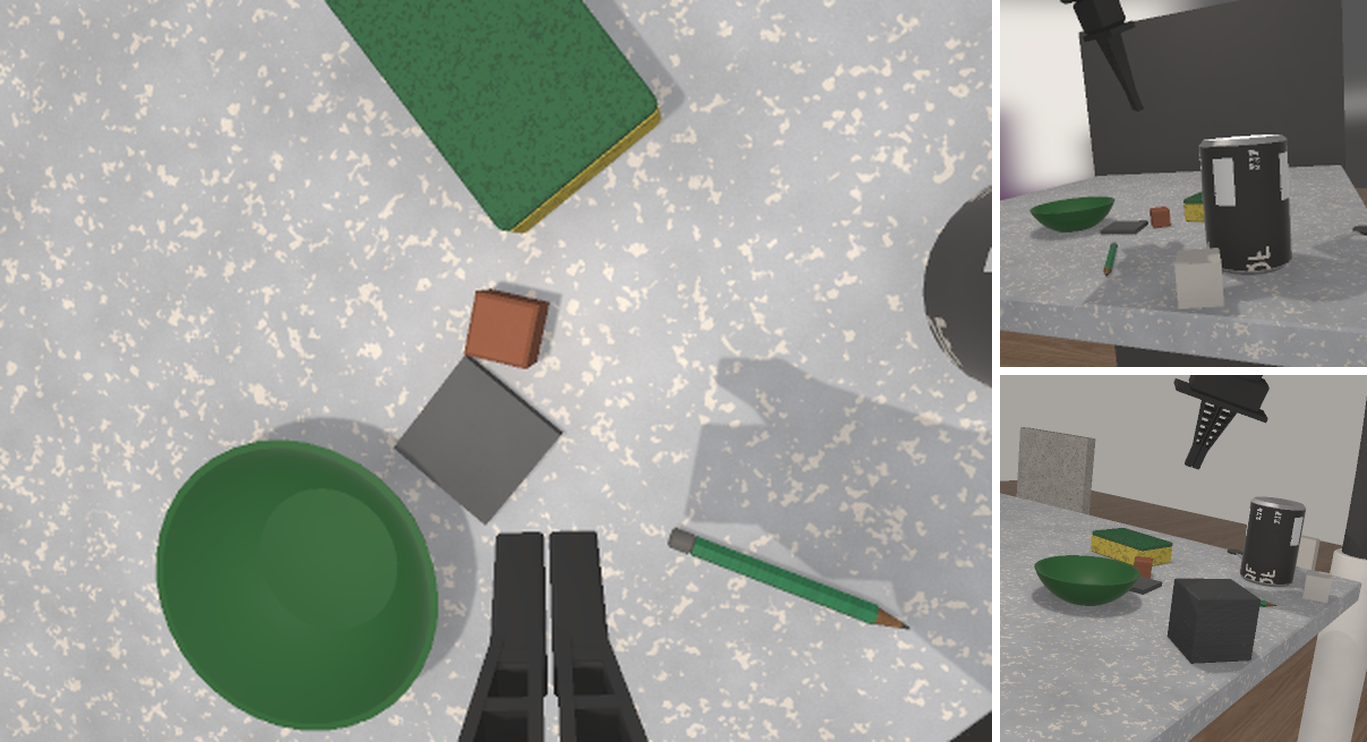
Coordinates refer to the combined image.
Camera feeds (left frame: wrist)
Range to the bowl at pixel 296,586? 12.9 in
depth of the sponge at pixel 508,93 9.9 in
Say how far the bowl at pixel 296,586 is from the sponge at pixel 508,93. 8.3 in
closer to camera: the surface at 949,126 or the surface at 170,429? The surface at 949,126
Report the depth value at the tile at pixel 479,440. 11.7 in
Farther one, the pencil at pixel 781,580 or the surface at 61,703? The surface at 61,703
The tile at pixel 479,440 is how far from the pencil at pixel 781,580? 4.8 in
